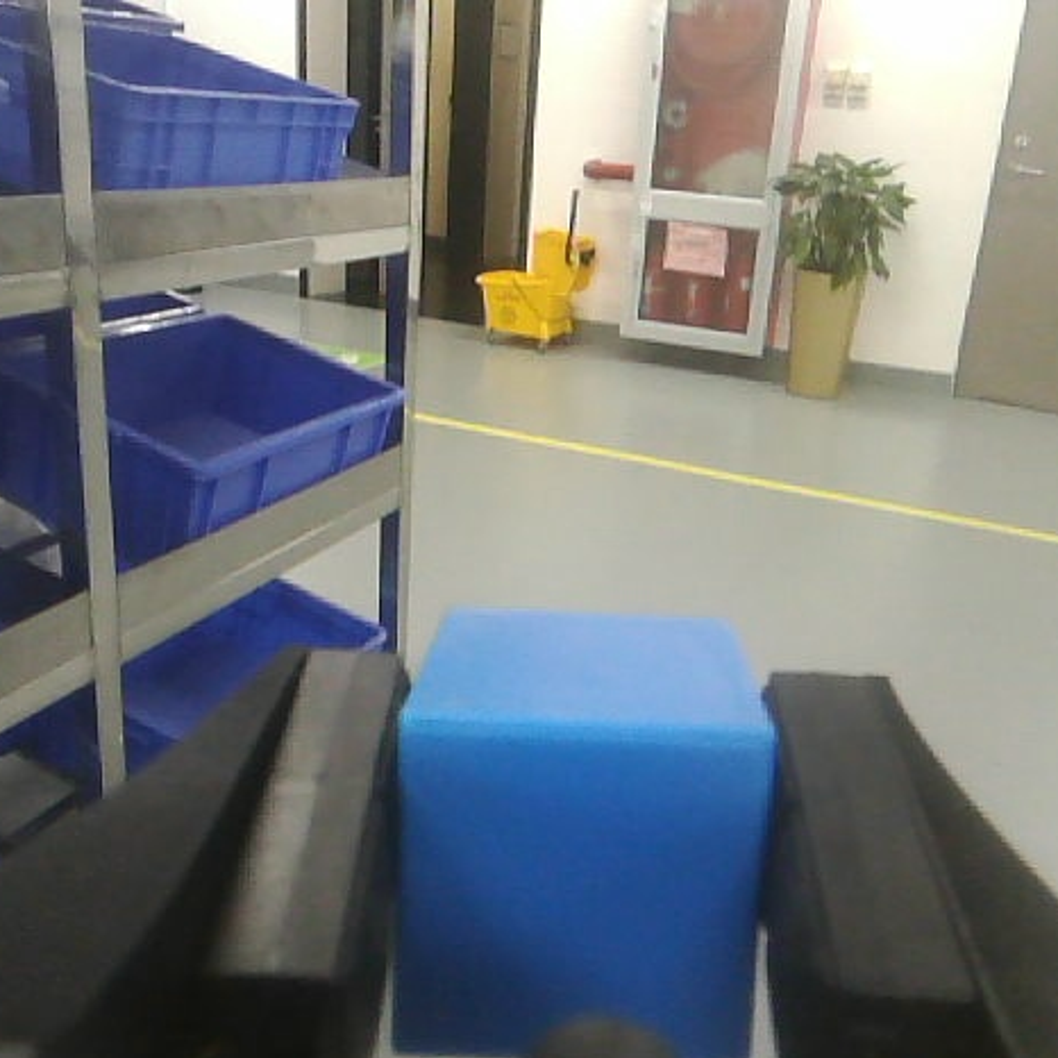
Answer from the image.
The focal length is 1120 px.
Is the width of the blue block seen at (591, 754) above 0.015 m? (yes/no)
yes
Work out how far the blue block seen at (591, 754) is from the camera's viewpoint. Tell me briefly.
The z-distance from the camera to the blue block seen at (591, 754) is 9.7 cm.
